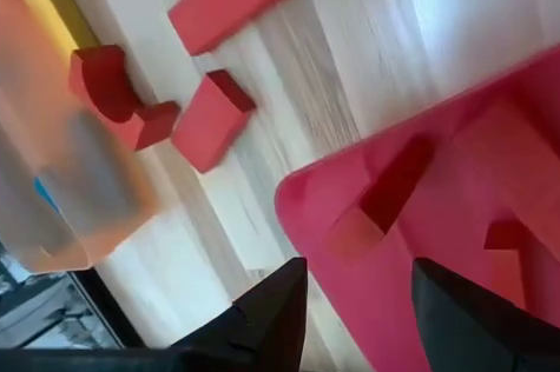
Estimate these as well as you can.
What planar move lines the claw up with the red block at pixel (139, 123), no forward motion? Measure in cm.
left: 12.3, up: 2.8
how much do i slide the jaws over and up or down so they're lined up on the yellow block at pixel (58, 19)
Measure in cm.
left: 17.6, up: 8.9
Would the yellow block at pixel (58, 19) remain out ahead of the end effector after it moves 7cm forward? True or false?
true
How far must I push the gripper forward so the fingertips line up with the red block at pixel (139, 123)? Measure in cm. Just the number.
13.8
